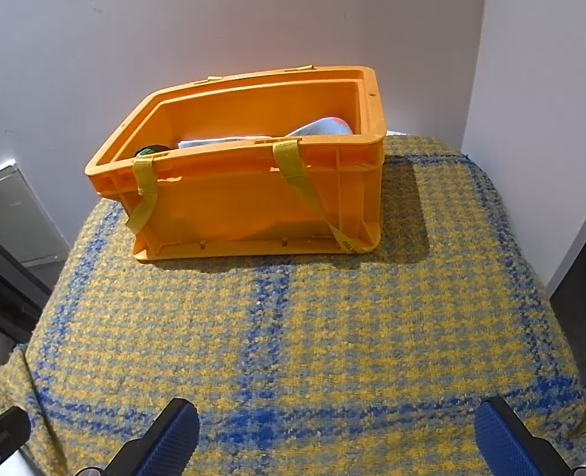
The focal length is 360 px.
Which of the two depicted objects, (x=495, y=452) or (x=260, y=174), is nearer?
(x=495, y=452)

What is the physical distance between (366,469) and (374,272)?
0.615 feet

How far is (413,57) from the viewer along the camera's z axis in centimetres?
46.9

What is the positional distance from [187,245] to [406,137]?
1.236 feet

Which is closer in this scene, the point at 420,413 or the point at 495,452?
the point at 495,452

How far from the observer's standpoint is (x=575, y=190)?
26.5 centimetres

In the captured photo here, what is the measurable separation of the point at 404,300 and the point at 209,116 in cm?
31.1

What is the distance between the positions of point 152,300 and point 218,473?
0.597 feet

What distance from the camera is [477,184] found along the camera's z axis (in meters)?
0.43

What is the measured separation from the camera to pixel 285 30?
0.45 meters

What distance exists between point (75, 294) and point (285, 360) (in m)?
0.25

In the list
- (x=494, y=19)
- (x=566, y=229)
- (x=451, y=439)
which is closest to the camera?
(x=451, y=439)

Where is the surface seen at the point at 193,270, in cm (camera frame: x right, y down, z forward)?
(-10.5, 3.2, 36.4)

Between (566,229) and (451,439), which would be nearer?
(451,439)

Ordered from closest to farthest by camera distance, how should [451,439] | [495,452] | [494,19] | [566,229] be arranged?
[495,452]
[451,439]
[566,229]
[494,19]

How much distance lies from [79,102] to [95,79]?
52 mm

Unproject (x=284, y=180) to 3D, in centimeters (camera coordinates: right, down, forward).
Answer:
(-0.8, -4.9, 29.9)

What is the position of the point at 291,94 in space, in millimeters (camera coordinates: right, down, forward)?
(-6, -170, 398)

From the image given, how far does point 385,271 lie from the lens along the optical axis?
34.4 cm

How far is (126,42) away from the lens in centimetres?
38.9

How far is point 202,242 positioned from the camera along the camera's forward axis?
37.1cm

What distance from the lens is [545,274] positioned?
32.7 cm

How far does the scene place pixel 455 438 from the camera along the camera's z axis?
0.734ft
